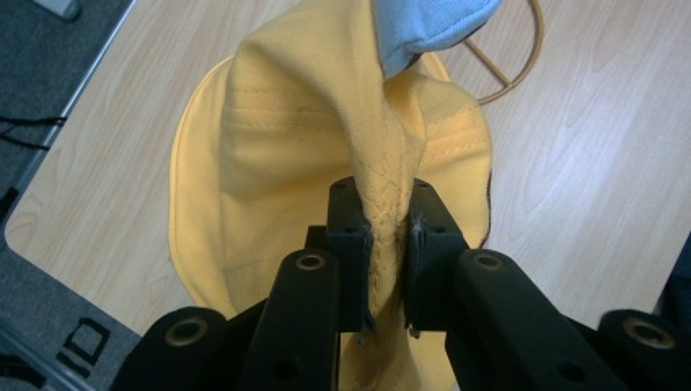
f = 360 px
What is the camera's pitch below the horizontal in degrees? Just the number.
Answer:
80
